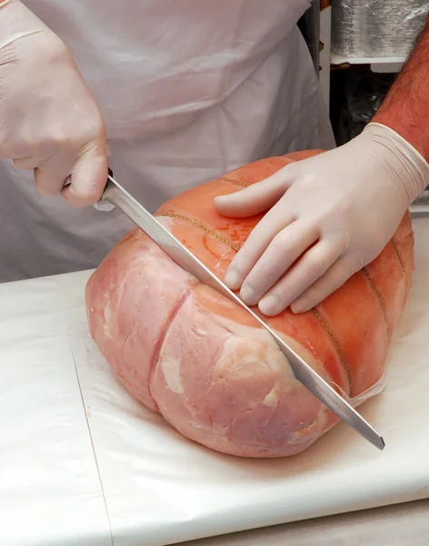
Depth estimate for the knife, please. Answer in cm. 89.6
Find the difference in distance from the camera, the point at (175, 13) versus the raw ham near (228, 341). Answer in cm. 16.1
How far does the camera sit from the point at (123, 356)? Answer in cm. 94.3
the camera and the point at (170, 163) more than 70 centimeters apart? Yes
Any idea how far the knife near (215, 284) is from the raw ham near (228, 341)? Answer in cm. 5.2
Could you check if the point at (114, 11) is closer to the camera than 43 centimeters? No
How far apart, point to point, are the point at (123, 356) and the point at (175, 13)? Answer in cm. 34.7
